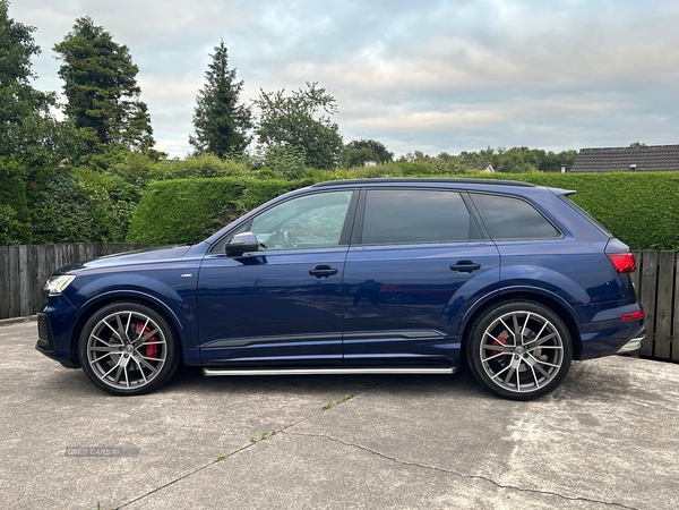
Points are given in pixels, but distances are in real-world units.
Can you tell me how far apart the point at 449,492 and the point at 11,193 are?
8.54 meters

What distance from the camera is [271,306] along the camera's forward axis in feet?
13.8

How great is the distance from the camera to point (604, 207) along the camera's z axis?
6.61 meters

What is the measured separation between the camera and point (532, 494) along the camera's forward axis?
2760mm

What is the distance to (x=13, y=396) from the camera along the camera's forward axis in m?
4.40

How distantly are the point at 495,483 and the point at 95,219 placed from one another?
30.8ft

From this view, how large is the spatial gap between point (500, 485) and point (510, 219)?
2255mm

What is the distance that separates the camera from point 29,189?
909cm

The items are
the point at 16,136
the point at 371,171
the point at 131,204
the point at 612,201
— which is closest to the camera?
the point at 612,201

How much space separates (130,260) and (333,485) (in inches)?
106

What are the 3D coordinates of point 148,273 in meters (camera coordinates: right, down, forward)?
(-1.61, 0.16, 4.31)

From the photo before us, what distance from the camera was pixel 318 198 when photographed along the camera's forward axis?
4.58 meters

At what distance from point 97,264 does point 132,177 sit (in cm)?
1048

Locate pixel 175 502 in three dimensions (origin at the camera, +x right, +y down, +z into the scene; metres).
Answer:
(-0.86, 1.30, 2.68)

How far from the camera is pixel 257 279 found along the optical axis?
4.23 meters

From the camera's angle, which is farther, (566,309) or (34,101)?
(34,101)

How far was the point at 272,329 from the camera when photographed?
423 cm

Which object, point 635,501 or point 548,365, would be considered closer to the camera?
point 635,501

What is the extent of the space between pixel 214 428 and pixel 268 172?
38.3 ft

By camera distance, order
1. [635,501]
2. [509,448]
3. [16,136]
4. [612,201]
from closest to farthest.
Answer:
1. [635,501]
2. [509,448]
3. [612,201]
4. [16,136]

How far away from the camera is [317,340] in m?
4.23

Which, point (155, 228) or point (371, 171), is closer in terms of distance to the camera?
point (155, 228)

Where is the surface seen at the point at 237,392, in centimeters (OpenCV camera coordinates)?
(-88, 119, 441)
